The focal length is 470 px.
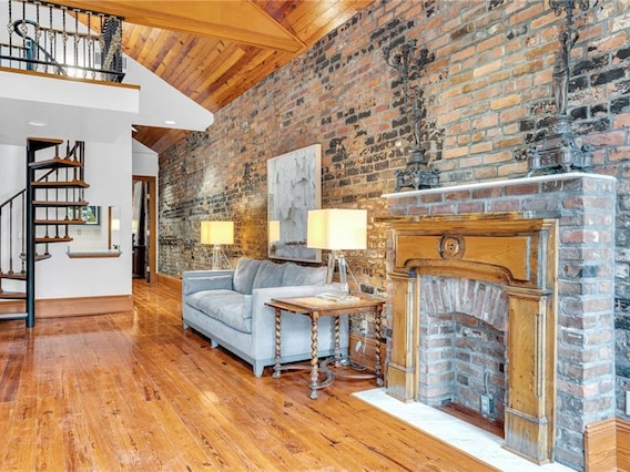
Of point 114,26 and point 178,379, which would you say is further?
point 114,26

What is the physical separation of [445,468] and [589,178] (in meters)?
1.57

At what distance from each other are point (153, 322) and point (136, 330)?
0.46 meters

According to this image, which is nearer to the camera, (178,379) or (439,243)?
(439,243)

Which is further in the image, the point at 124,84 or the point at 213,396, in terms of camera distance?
the point at 124,84

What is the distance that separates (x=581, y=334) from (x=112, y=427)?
2645 millimetres

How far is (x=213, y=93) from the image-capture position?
6.88 metres

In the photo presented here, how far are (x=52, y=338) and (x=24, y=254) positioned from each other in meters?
1.66

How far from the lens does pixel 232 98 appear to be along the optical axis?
675cm

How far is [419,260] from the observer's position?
10.3ft

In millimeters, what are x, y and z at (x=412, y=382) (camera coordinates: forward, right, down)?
(3227, 664, 1007)

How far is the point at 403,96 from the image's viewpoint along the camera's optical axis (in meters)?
3.68

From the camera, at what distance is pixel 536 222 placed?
234cm

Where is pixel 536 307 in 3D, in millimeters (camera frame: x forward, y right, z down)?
(2375, 1112, 359)

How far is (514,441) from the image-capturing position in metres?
2.47

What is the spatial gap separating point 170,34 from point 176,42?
0.13 metres

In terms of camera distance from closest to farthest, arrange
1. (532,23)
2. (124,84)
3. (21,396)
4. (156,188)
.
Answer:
(532,23)
(21,396)
(124,84)
(156,188)

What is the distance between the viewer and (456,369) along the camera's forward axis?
127 inches

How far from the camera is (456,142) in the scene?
3.24 metres

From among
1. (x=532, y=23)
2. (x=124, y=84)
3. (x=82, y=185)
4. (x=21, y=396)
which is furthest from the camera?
(x=82, y=185)

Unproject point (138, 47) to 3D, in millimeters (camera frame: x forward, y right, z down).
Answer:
(6724, -2543, -2718)

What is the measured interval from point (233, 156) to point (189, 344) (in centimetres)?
301

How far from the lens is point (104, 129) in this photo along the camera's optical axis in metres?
5.51
